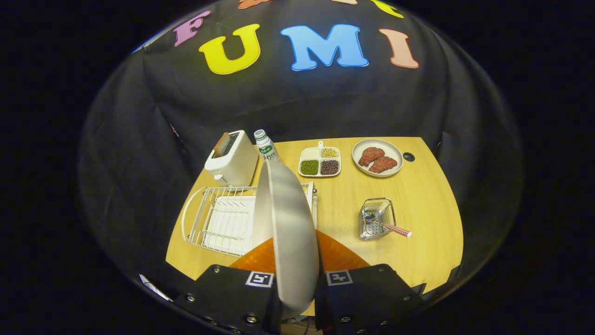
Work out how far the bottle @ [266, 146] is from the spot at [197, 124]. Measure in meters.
roughly 0.556 metres
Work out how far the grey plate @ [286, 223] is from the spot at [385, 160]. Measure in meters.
roughly 0.529 metres
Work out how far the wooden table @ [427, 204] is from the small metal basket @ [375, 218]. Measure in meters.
roughly 0.211 metres
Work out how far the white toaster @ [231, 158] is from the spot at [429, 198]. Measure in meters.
roughly 0.669 metres
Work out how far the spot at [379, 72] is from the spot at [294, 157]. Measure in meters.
roughly 0.594 metres
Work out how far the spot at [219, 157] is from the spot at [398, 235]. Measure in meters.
roughly 0.619 metres
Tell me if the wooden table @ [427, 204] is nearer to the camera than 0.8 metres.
yes
